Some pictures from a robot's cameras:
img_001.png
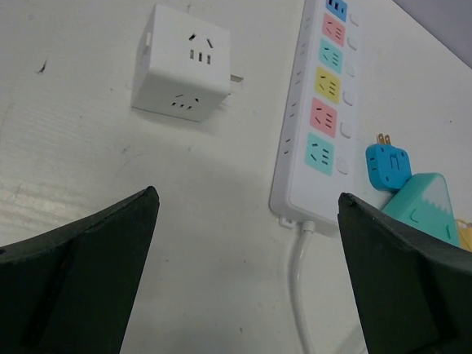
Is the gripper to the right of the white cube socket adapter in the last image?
yes
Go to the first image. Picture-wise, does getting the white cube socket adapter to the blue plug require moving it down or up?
down
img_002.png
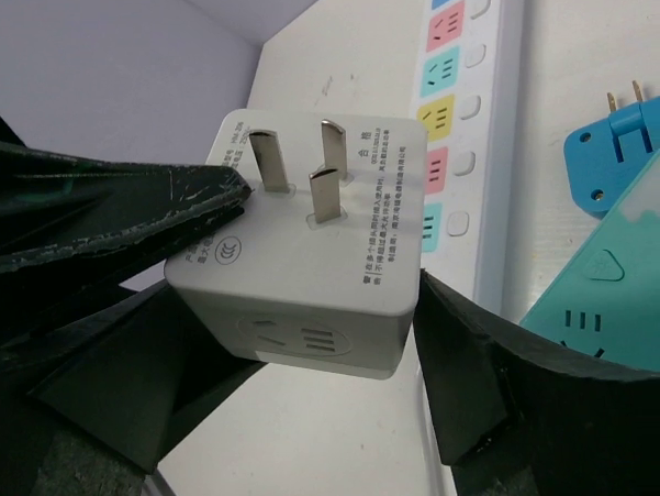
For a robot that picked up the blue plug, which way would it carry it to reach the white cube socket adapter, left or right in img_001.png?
left
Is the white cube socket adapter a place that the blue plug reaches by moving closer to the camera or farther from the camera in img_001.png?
closer
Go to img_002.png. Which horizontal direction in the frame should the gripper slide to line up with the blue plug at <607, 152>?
right
